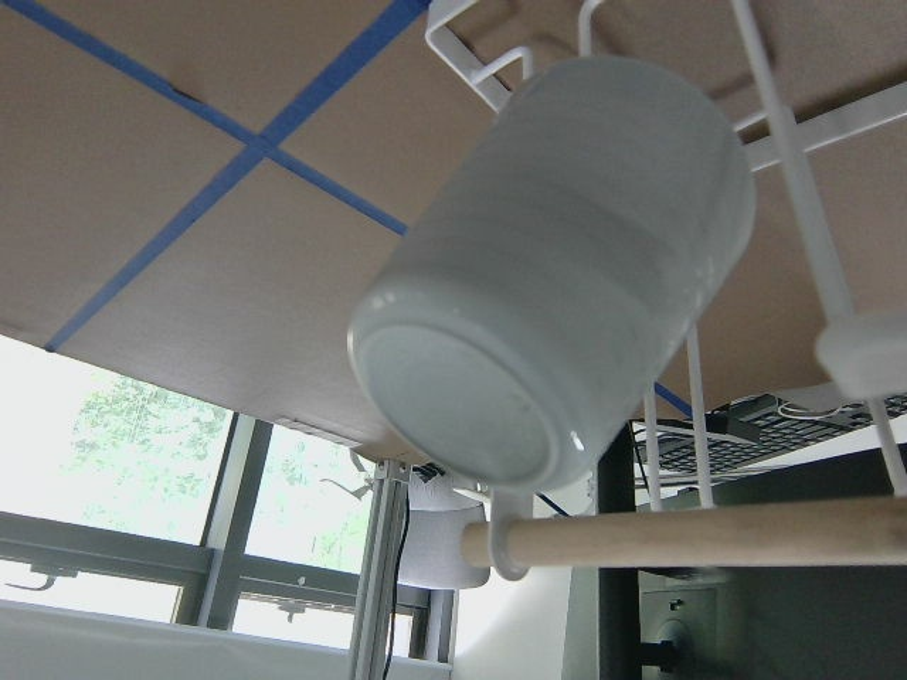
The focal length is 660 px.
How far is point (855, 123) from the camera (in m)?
0.241
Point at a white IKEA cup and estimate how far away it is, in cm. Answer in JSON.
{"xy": [515, 329], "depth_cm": 10.9}
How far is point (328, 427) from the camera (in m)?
0.700
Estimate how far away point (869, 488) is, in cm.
48.8
